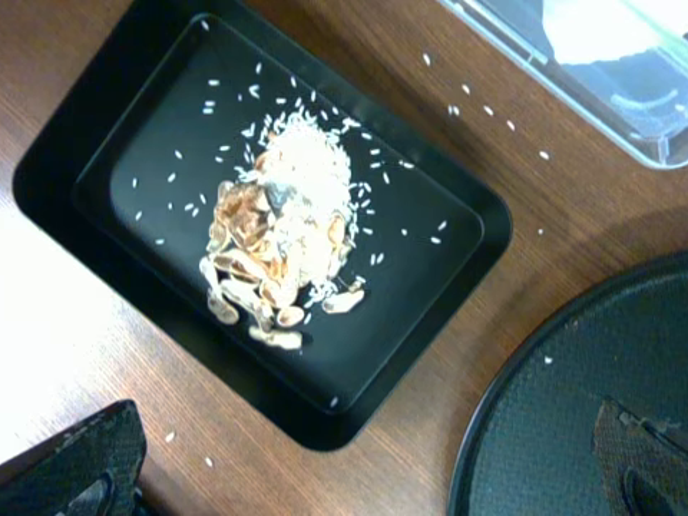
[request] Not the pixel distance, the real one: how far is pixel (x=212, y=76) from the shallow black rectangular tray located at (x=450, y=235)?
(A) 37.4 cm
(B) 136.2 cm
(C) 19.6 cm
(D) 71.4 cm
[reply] (C) 19.6 cm
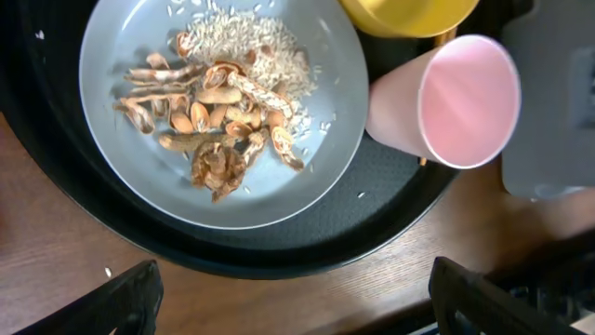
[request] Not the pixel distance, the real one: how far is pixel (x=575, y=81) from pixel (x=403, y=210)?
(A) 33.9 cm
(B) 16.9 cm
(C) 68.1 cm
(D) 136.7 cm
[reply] (B) 16.9 cm
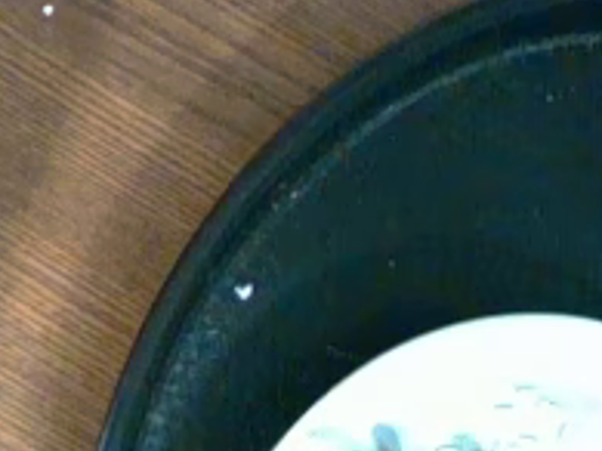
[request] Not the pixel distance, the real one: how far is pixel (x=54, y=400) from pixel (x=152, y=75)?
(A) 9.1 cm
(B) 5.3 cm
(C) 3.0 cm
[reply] (A) 9.1 cm
